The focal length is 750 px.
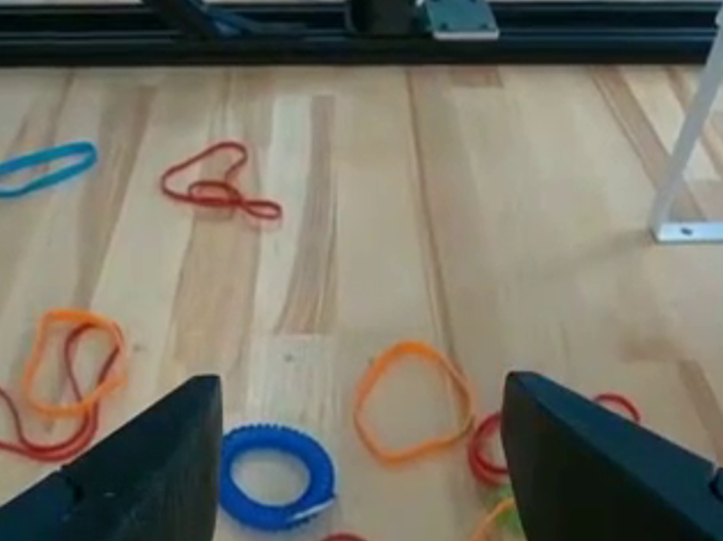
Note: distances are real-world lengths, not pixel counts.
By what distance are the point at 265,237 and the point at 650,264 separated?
216 millimetres

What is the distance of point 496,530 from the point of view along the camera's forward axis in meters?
0.303

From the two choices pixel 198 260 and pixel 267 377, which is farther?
pixel 198 260

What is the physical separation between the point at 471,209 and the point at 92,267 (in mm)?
223

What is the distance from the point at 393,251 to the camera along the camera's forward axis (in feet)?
1.395

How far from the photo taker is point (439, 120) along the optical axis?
1.738 ft

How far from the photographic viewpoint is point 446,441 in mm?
333

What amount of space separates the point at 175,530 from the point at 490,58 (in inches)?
21.89

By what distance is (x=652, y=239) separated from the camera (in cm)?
44.2

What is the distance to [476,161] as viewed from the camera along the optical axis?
49.3 centimetres

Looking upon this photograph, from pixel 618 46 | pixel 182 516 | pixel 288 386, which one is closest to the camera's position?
pixel 182 516

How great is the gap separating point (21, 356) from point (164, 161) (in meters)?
0.173

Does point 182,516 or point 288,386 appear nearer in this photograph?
point 182,516

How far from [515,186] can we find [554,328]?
0.121 m

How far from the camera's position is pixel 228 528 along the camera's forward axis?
11.69 inches

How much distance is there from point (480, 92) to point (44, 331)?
35.0cm

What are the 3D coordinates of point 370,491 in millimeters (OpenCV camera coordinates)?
(3, 93, 313)

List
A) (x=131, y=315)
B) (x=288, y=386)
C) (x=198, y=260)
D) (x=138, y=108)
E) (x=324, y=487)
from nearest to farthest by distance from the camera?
(x=324, y=487) < (x=288, y=386) < (x=131, y=315) < (x=198, y=260) < (x=138, y=108)

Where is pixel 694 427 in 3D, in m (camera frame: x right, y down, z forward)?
(0.149, 0.071, 0.346)

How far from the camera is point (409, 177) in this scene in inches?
18.82

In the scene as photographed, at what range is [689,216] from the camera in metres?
0.459

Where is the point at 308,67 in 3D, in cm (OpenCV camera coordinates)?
(-4.2, -15.6, 57.8)

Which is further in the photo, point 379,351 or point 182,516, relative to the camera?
point 379,351
